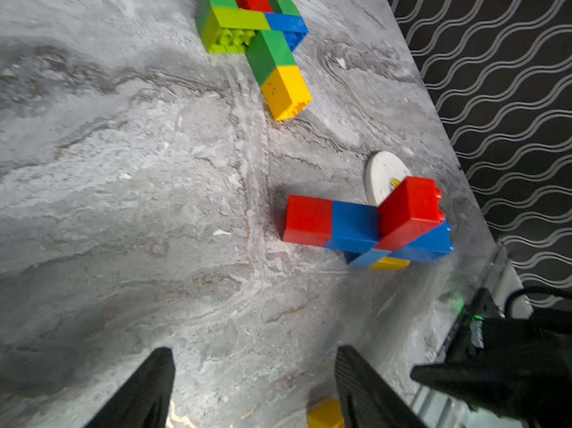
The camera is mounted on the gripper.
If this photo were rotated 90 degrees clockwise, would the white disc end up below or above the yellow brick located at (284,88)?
below
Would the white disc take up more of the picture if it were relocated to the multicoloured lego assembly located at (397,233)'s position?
yes
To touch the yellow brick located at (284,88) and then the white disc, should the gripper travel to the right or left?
right
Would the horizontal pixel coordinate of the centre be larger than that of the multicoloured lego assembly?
no
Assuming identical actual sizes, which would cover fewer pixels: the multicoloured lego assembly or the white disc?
the white disc
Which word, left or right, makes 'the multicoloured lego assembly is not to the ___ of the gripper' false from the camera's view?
right
